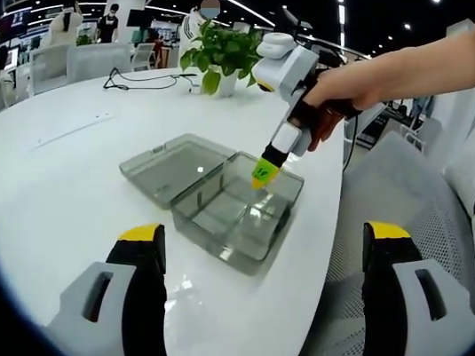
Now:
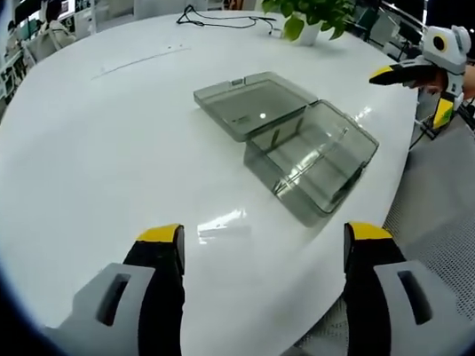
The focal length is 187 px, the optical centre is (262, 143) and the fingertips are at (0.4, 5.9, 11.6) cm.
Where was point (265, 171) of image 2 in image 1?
[195, 235]
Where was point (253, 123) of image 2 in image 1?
[175, 190]
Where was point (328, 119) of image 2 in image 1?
[248, 169]
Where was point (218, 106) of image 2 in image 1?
[143, 177]
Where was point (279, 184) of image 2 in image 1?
[211, 244]
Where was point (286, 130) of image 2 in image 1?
[209, 190]
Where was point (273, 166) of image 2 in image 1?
[200, 230]
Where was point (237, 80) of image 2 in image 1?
[158, 147]
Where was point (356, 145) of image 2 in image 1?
[281, 186]
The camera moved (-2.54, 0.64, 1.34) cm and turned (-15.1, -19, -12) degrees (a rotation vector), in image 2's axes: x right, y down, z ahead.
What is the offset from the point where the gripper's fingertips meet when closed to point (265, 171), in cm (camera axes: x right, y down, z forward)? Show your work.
Match in image 1: (195, 235)
Lens distortion: too large to triangulate
Depth: about 19.3 cm
Right of the camera = (x - centre x) * depth / focal length = (265 - 262) * 19.3 / 187 = 0.3 cm
Down from the camera = (y - centre y) * depth / focal length = (171 - 143) * 19.3 / 187 = 2.9 cm
Offset = (right, down, depth) - fingertips = (0.3, 2.9, 19.3) - (0.4, 5.9, 11.6) = (-0.1, -3.0, 7.7) cm
Is that point where the fingertips would close? no
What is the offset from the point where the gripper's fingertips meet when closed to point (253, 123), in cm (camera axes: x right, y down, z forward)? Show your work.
Match in image 1: (175, 190)
Lens distortion: too large to triangulate
Depth: about 23.3 cm
Right of the camera = (x - centre x) * depth / focal length = (253 - 262) * 23.3 / 187 = -1.1 cm
Down from the camera = (y - centre y) * depth / focal length = (123 - 143) * 23.3 / 187 = -2.5 cm
Offset = (right, down, depth) - fingertips = (-1.1, -2.5, 23.3) - (0.4, 5.9, 11.6) = (-1.5, -8.4, 11.7) cm
Is that point where the fingertips would close? no
